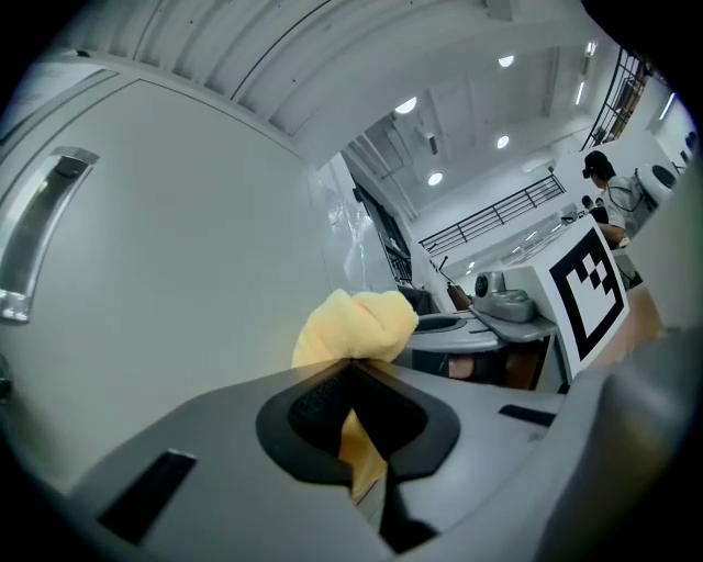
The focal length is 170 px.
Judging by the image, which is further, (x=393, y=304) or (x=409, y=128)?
(x=409, y=128)

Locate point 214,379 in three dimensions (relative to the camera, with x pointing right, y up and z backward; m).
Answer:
(-0.069, -0.052, -0.063)

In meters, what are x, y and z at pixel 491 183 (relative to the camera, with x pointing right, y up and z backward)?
(5.062, 3.375, -4.385)

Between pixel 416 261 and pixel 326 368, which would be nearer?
pixel 326 368

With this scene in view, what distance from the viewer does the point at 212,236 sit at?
3.52 inches

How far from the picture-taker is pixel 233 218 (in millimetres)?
106

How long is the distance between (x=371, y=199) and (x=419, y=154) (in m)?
1.903

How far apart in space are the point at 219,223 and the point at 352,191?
7.005 ft

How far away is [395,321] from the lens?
9.5 cm

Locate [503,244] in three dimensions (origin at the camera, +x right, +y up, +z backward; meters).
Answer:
(5.498, 1.210, -4.629)

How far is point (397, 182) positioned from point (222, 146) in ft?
16.708

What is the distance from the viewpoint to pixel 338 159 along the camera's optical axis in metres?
2.205

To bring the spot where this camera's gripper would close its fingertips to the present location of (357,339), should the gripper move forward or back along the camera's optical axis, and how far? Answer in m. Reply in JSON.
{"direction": "back", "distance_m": 0.018}

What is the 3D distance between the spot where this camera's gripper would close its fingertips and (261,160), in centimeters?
22.1

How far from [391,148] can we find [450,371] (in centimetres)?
494.0

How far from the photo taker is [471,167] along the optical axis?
443.5cm

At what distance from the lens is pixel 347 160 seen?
3118mm

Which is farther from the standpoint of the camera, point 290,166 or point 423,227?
point 423,227

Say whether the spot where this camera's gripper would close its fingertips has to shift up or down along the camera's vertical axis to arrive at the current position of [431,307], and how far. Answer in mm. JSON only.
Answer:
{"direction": "down", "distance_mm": 106}

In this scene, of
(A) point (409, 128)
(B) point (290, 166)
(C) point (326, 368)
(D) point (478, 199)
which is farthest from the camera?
(D) point (478, 199)

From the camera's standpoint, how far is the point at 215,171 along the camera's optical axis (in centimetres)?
10.2

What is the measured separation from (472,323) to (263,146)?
0.949ft

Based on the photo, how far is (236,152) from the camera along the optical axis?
0.126 metres

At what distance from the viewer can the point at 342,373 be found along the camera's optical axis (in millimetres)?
86

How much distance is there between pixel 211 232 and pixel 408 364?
0.151 metres

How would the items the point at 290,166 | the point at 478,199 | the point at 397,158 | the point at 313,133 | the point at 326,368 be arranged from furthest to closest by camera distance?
the point at 478,199, the point at 397,158, the point at 313,133, the point at 290,166, the point at 326,368

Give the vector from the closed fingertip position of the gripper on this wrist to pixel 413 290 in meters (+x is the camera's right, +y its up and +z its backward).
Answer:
(0.349, -0.016, -0.785)
